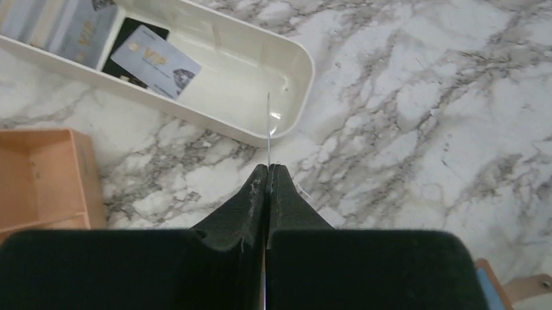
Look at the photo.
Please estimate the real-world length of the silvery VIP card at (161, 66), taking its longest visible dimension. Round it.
9 cm
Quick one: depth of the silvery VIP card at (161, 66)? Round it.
38 cm
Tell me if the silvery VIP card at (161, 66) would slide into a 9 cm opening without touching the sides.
yes
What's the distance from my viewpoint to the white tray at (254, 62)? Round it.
40 cm
